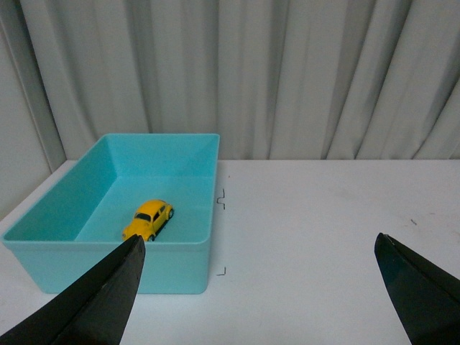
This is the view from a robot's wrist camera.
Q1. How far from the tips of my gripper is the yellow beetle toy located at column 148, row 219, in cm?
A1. 35.2 centimeters from the fingertips.

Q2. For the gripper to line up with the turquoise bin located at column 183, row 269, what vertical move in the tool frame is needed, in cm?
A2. I'd say 19.6 centimeters down.

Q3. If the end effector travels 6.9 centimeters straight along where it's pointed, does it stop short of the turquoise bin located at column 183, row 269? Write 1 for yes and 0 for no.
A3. 1

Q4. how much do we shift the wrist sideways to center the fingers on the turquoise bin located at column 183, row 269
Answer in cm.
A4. About 6.3 centimeters left.

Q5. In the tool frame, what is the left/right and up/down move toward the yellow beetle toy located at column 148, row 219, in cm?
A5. The gripper should go 12.9 centimeters left and 19.9 centimeters down.

